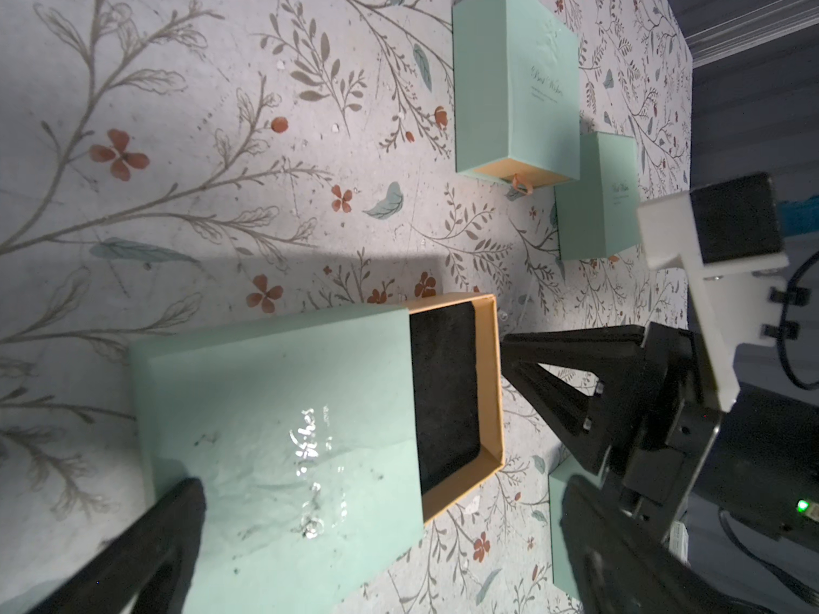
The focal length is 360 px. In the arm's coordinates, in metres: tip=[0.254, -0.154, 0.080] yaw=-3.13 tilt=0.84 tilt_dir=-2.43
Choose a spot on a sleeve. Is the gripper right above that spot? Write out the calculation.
Sleeve: pixel (278, 416)
Going straight down, the gripper lands at: (331, 467)
Error right in the picture ≈ -0.018 m
Error up in the picture ≈ 0.018 m
Picture right, in the arm's axes = (cos(yaw), sin(yaw)) = (cos(-3.13), sin(-3.13)) = (-1.000, -0.012)
Picture up, in the arm's axes = (-sin(yaw), cos(yaw)) = (0.012, -1.000)
Move = error right × picture right + error up × picture up = -0.018 × (-1.000, -0.012) + 0.018 × (0.012, -1.000) = (0.018, -0.018) m
Goal = tip + move = (0.254, -0.154) + (0.018, -0.018) = (0.272, -0.172) m
Distance to move = √(0.018² + (-0.018)²) = 0.025 m
Lined up (within 0.02 m)? 0.025 ≥ 0.02, so no
